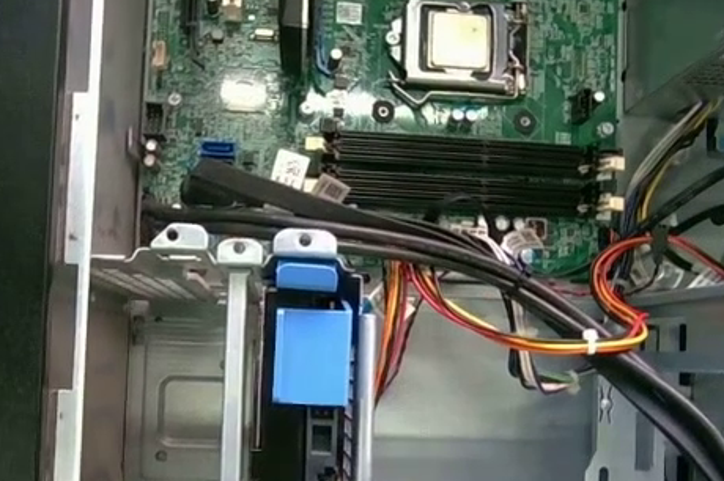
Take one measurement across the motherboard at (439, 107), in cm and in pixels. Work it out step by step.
Actual size ~ 24.3 cm
Edge pixels: (147, 101), (616, 111)
Size in pixels = sqrt((616 - 147)**2 + (111 - 101)**2) = 469 px
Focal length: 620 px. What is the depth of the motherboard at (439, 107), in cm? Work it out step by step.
Depth = focal length * actual size / size in pixels = 620 * 24.3 / 469 = 32.1 cm
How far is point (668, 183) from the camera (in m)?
0.331
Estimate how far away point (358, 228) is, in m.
0.243
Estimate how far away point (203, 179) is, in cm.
25.4
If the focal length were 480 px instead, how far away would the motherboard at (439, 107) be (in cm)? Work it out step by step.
Depth = focal length * actual size / size in pixels = 480 * 24.3 / 469 = 24.9 cm
